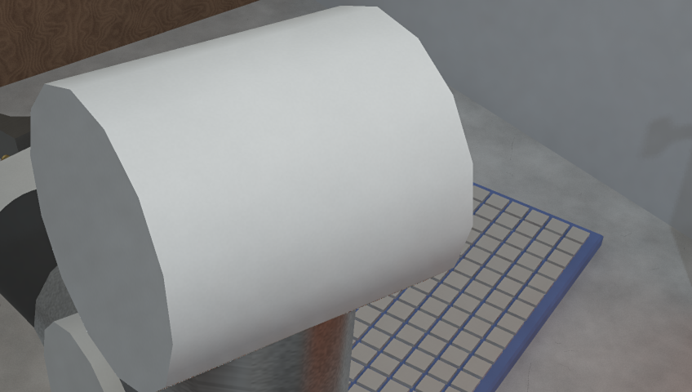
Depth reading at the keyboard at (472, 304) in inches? 36.9 inches
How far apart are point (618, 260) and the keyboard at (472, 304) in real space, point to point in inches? 6.3 inches
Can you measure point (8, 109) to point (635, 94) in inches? 22.7 inches
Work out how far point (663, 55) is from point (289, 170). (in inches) 30.5 inches
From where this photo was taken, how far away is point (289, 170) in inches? 11.3 inches
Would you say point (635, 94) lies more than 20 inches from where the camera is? yes
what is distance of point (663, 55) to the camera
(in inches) 39.4 inches
